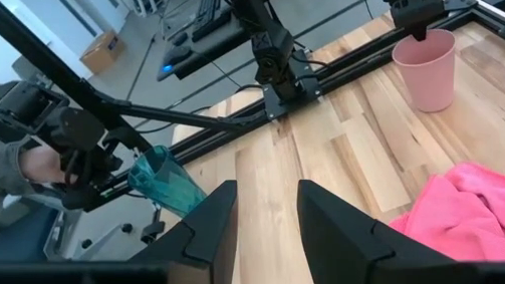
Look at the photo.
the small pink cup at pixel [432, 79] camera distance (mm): 472
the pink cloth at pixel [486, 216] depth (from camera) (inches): 14.1
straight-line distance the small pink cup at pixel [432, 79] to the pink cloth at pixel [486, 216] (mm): 207
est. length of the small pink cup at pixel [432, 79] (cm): 10.8
